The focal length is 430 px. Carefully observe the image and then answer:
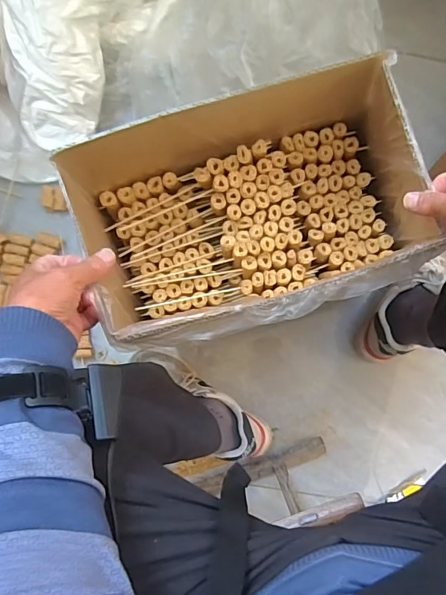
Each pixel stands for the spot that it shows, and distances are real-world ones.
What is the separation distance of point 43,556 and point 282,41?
2.348ft

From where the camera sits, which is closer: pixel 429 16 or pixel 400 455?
pixel 400 455

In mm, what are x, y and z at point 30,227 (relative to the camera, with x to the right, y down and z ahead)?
(-323, -110, 813)

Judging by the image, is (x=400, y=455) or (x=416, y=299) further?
(x=400, y=455)

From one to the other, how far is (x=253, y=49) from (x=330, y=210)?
29.3 cm

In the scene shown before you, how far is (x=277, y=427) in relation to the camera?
76.3 centimetres

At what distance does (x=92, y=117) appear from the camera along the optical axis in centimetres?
79.6

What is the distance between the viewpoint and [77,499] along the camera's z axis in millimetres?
307

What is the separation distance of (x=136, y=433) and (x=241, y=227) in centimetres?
27.9

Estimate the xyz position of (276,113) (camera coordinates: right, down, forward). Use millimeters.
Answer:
(65, -205, 532)

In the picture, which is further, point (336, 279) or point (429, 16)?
point (429, 16)

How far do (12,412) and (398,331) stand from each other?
1.780ft

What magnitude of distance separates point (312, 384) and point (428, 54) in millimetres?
632

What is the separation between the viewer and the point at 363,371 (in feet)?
2.446

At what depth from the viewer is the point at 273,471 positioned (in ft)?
2.332

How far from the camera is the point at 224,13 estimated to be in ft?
2.321

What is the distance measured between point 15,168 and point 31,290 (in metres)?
0.487

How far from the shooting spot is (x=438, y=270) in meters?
0.647

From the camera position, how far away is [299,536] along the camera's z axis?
37.1 centimetres

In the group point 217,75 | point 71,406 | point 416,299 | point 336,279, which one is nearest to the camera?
point 71,406

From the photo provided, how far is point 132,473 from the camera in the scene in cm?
40.0

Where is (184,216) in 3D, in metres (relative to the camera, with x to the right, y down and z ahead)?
(-0.046, -0.098, 0.586)

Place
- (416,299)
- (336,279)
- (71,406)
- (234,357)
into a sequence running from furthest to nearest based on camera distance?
(234,357) → (416,299) → (336,279) → (71,406)
